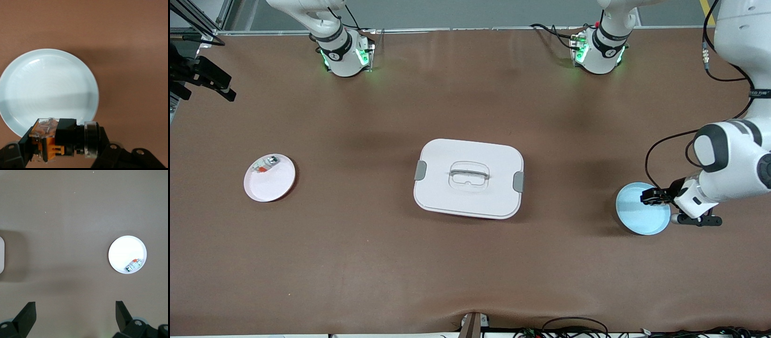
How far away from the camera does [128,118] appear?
1.007 ft

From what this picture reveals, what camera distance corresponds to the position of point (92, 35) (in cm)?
25.4

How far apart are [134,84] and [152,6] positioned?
0.151 meters

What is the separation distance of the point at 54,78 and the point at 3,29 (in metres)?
0.121

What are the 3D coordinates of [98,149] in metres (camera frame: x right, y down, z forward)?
(0.013, 0.058, 0.120)

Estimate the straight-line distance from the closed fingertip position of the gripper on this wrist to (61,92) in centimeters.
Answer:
11.0

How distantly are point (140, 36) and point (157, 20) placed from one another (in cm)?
4.4

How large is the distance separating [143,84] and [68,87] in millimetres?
159

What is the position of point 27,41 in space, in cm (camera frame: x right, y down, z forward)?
(-10.1, -7.6, 23.5)

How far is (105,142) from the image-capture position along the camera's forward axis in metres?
0.121

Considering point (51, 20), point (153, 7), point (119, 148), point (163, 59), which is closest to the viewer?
point (119, 148)

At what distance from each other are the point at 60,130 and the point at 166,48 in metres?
0.276

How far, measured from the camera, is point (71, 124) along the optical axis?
132 mm

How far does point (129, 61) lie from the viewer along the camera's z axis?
0.912 feet

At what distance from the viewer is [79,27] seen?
0.246m

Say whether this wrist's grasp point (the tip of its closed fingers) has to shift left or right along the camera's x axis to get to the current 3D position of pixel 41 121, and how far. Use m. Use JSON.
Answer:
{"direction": "left", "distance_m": 0.024}

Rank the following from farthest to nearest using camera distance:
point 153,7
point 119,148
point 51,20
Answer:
point 153,7
point 51,20
point 119,148

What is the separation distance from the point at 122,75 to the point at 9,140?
0.270 meters

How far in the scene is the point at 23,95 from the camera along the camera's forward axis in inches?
9.75

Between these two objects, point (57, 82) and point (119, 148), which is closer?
point (119, 148)

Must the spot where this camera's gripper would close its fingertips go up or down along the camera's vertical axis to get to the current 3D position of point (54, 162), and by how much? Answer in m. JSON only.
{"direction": "down", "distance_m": 0.114}

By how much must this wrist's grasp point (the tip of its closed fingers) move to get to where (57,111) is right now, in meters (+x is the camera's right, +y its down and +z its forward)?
(-0.032, -0.010, 0.103)

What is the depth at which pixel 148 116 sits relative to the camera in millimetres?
314

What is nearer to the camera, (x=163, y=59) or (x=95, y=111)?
(x=95, y=111)

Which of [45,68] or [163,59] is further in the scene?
[163,59]

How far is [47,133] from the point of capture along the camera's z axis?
0.121 metres

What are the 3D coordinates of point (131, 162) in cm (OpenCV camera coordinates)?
(3.5, 5.9, 10.2)
